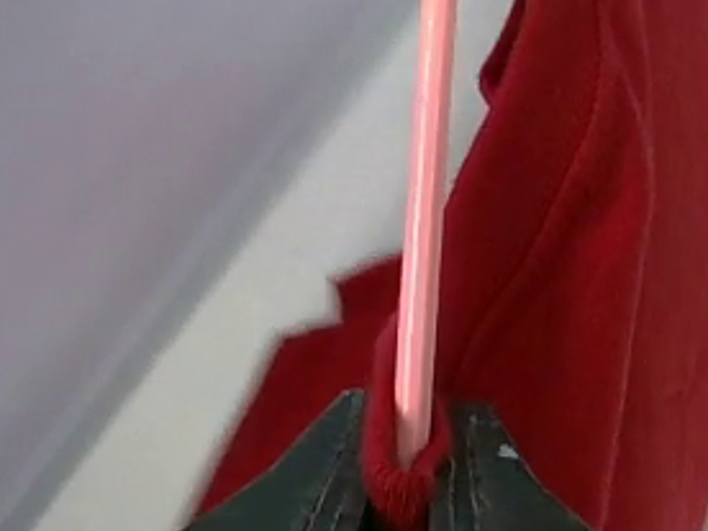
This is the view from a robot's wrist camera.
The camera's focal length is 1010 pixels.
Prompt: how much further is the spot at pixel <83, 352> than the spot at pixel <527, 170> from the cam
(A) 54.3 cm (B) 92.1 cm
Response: (A)

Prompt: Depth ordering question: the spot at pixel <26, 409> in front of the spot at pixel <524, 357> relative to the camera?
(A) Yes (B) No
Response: (B)

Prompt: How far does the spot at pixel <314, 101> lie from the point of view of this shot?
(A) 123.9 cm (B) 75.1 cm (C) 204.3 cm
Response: (B)

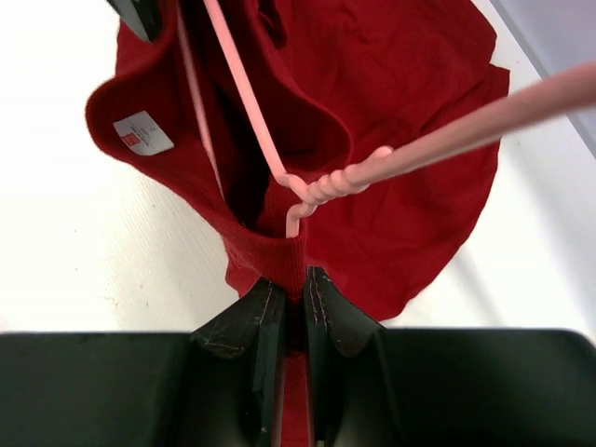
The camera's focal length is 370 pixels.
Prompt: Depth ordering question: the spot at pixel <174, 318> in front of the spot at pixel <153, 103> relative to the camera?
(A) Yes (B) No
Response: (B)

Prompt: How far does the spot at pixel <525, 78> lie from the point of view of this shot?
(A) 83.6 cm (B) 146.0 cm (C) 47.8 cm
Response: (C)

